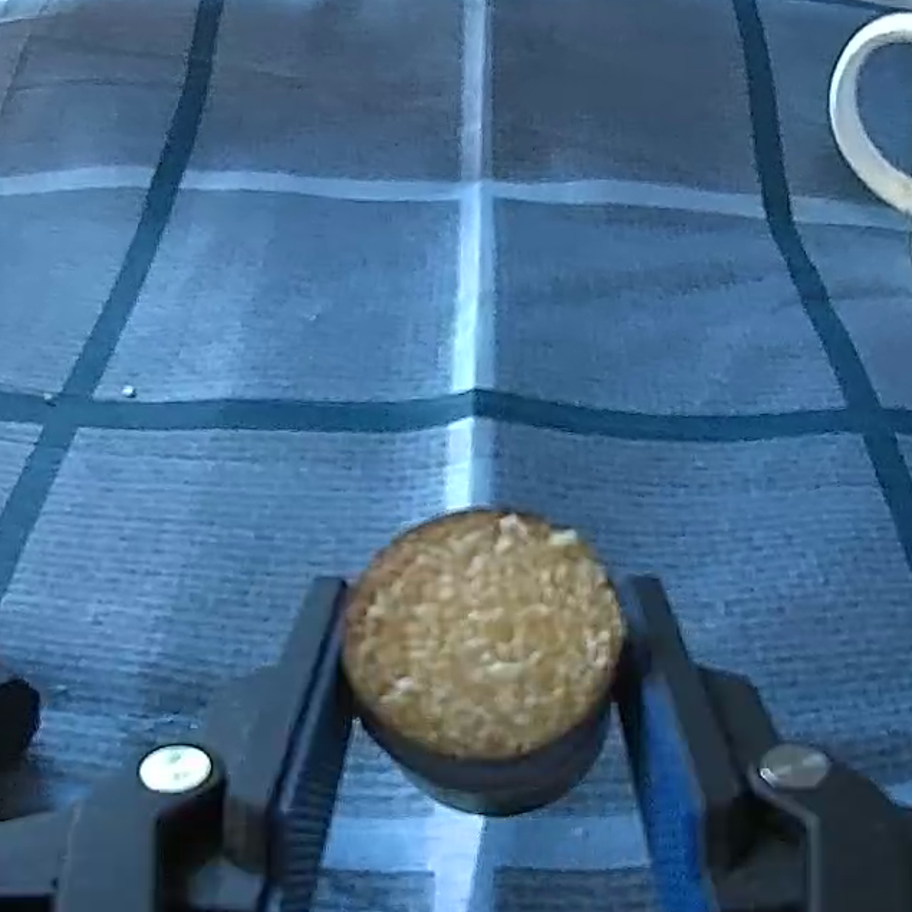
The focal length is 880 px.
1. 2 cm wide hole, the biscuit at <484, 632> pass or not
nope
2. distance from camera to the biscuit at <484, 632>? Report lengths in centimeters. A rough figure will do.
Measured from the camera, the biscuit at <484, 632> is 10 cm away.
